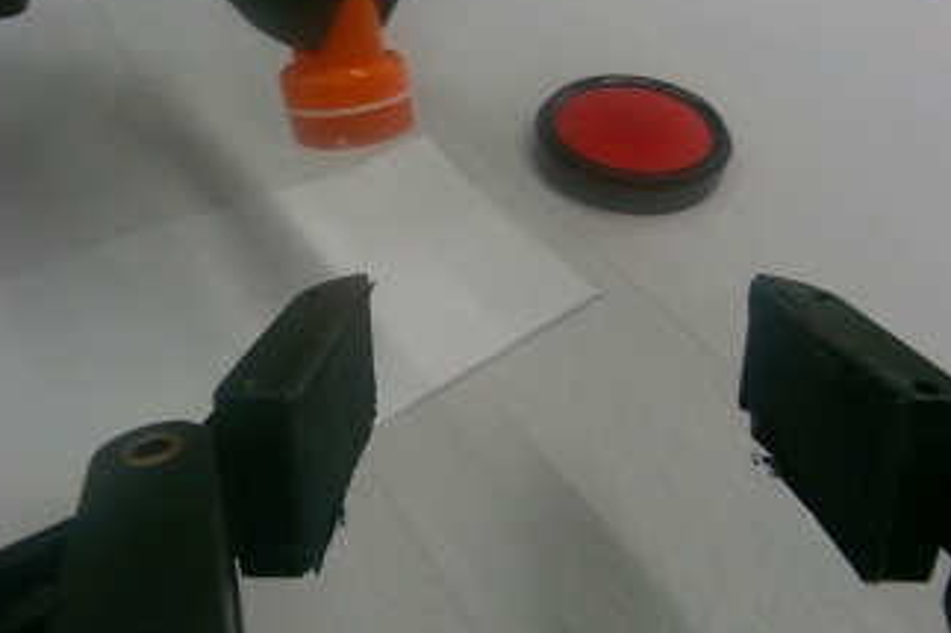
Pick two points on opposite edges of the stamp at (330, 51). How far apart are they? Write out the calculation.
Actual size ≈ 1.9 cm
Opposite edges: (285, 65), (381, 37)
Size in the image = √((381 − 285)² + (65 − 37)²) = 100 px
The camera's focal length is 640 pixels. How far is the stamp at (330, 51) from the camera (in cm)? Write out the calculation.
Distance = focal length × actual size / size in the image = 640 × 1.9 / 100 = 12.2 cm
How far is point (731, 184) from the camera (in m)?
0.224
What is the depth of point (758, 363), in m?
0.097
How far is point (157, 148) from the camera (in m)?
0.230
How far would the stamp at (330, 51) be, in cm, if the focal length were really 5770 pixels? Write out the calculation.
Distance = focal length × actual size / size in the image = 5770 × 1.9 / 100 = 109.6 cm
